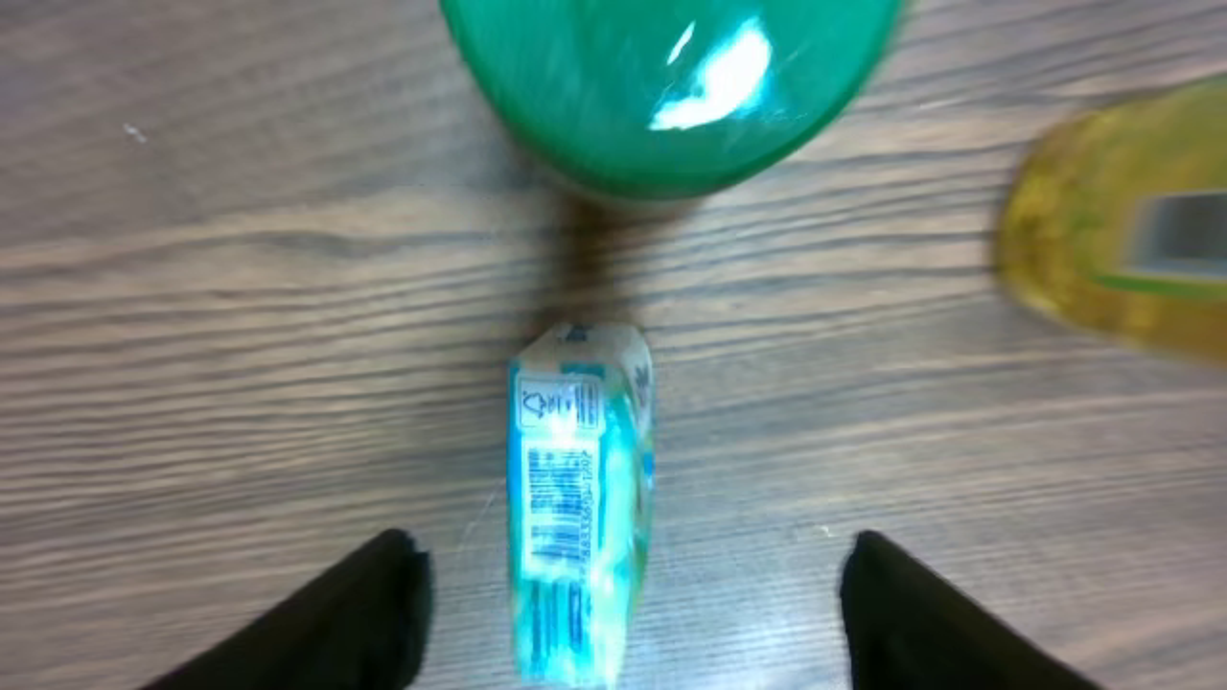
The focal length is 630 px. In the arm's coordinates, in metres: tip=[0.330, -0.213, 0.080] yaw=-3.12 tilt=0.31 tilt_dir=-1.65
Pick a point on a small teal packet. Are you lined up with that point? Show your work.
Small teal packet: pixel (581, 459)
Spot straight below the gripper: (605, 485)
Error right in the picture ~ -0.005 m
Error up in the picture ~ 0.006 m
Picture right, in the arm's axes = (cos(yaw), sin(yaw)) = (cos(-3.12), sin(-3.12)) = (-1.000, -0.022)
Picture up, in the arm's axes = (-sin(yaw), cos(yaw)) = (0.022, -1.000)
Move = error right * picture right + error up * picture up = -0.005 * (-1.000, -0.022) + 0.006 * (0.022, -1.000) = (0.005, -0.006) m
Goal = tip + move = (0.330, -0.213) + (0.005, -0.006) = (0.335, -0.219) m
Length of the move = sqrt(0.005**2 + (-0.006)**2) = 0.008 m
Lined up (within 0.02 m)? 0.008 < 0.02, so yes
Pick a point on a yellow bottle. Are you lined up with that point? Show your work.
Yellow bottle: pixel (1114, 219)
Spot straight below the gripper: (605, 485)
Error right in the picture ~ 0.109 m
Error up in the picture ~ 0.057 m
Picture right, in the arm's axes = (cos(yaw), sin(yaw)) = (cos(-3.12), sin(-3.12)) = (-1.000, -0.022)
Picture up, in the arm's axes = (-sin(yaw), cos(yaw)) = (0.022, -1.000)
Move = error right * picture right + error up * picture up = 0.109 * (-1.000, -0.022) + 0.057 * (0.022, -1.000) = (-0.108, -0.059) m
Goal = tip + move = (0.330, -0.213) + (-0.108, -0.059) = (0.222, -0.272) m
Length of the move = sqrt((-0.108)**2 + (-0.059)**2) = 0.123 m
Lined up (within 0.02 m)? 0.123 >= 0.02, so no
